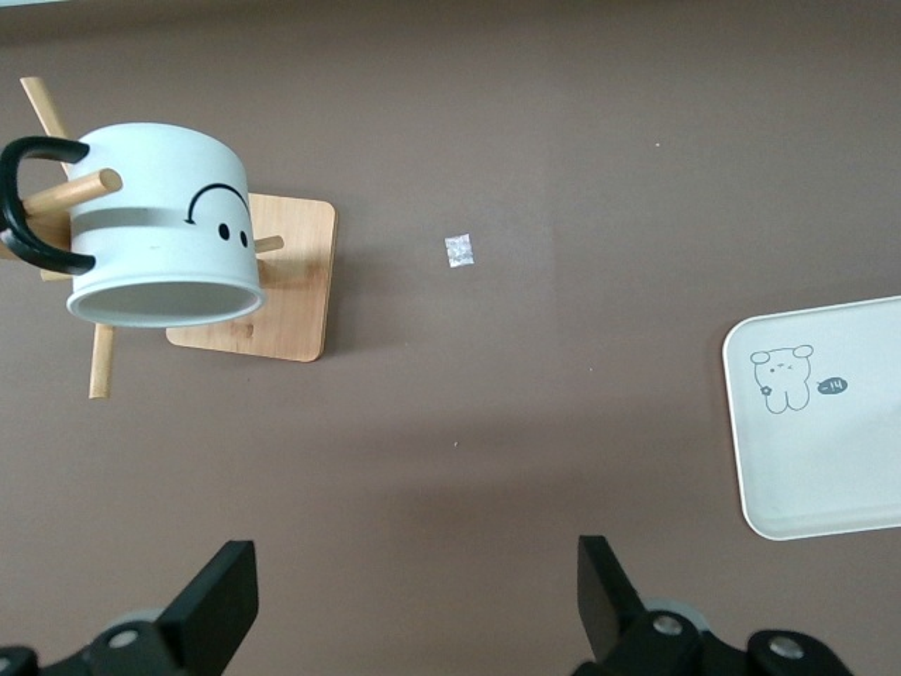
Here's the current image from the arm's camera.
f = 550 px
Which side of the cup is its far side from the gripper, left or right, as the camera sees it?
Answer:
left
Sorting the image centre and the cup by x descending, which comes first, the centre or the object?
Answer:
the centre
